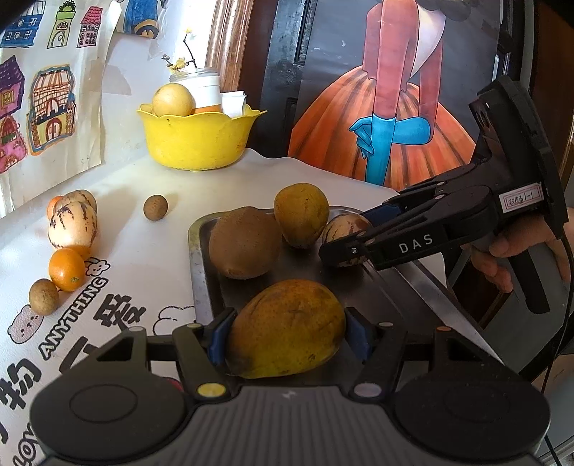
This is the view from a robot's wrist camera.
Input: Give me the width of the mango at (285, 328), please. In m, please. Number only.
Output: 0.057
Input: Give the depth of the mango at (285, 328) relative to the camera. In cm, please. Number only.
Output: 11.4
